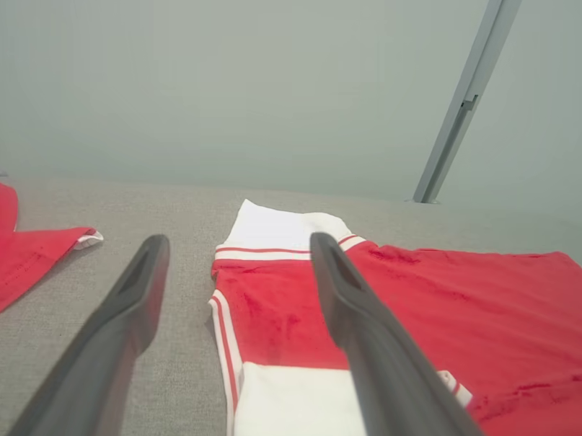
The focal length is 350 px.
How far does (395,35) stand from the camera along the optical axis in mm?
707

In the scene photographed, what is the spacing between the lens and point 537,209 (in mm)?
1012

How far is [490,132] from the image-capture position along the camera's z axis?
2.833ft

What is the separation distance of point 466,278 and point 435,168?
1.878ft

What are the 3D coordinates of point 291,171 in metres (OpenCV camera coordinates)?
(0.000, -0.103, 0.801)

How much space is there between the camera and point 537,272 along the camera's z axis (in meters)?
0.406

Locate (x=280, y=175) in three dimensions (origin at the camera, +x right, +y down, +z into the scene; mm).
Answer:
(-24, -95, 799)

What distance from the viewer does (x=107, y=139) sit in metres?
0.673

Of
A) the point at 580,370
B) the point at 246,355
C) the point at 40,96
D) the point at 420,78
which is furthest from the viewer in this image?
the point at 420,78

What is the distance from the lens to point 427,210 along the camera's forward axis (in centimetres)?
53.6

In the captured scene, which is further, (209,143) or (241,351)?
(209,143)

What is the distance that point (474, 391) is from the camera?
0.246 metres

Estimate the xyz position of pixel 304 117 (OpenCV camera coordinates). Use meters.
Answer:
(0.027, -0.208, 0.746)

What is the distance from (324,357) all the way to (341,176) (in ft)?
2.063

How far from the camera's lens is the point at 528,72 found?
0.808 metres

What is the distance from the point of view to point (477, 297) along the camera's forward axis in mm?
338

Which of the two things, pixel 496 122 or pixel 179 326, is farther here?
pixel 496 122

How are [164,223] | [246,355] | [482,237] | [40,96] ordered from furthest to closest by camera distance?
[40,96]
[482,237]
[164,223]
[246,355]

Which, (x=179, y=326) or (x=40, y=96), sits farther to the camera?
(x=40, y=96)

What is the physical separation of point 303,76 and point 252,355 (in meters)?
0.601

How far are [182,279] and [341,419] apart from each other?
15.5cm

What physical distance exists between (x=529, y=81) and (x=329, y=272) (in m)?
0.940

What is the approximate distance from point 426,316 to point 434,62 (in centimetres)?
62.3
